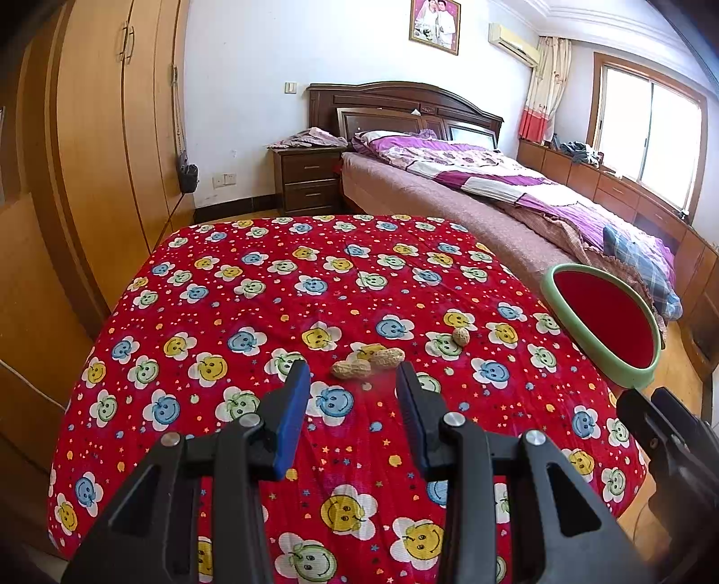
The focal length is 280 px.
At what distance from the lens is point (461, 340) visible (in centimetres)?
24.8

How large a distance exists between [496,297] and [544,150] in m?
3.314

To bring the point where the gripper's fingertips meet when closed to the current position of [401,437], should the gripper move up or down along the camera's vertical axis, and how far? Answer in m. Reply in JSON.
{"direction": "down", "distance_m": 0.066}

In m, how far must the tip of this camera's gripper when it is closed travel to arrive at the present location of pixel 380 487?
0.091

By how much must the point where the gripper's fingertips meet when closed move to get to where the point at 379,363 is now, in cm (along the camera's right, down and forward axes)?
(2.0, 2.0, 9.2)

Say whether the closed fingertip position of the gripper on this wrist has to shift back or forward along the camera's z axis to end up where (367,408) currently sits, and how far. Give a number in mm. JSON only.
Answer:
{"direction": "forward", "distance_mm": 67}

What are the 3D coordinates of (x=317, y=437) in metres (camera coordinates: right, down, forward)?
(-0.027, 0.098, 0.176)

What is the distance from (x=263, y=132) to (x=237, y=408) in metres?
2.003

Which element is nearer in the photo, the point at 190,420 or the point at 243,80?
the point at 190,420

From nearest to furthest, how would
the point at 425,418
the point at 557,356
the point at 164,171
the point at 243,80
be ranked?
1. the point at 425,418
2. the point at 557,356
3. the point at 164,171
4. the point at 243,80

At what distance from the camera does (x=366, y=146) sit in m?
1.606

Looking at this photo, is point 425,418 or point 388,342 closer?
point 425,418

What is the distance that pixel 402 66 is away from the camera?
1.666 meters

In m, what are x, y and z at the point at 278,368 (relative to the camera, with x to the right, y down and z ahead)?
(-0.066, 0.060, 0.222)

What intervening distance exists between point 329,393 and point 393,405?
2.00 inches

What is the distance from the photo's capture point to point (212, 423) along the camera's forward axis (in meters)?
0.173

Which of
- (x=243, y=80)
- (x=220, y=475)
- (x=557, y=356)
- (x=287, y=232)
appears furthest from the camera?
(x=243, y=80)

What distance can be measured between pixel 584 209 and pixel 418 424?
1785mm

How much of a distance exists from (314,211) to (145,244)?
1245mm

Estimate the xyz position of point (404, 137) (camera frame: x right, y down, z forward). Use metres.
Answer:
(0.328, -1.086, 1.638)

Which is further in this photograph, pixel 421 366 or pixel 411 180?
pixel 411 180

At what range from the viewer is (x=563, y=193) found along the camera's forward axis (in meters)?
1.370

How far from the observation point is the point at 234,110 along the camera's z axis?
4.756ft

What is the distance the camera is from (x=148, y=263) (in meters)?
0.344

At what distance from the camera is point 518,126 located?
96.08 inches

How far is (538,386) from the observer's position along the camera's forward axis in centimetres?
20.8

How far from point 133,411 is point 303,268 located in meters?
0.258
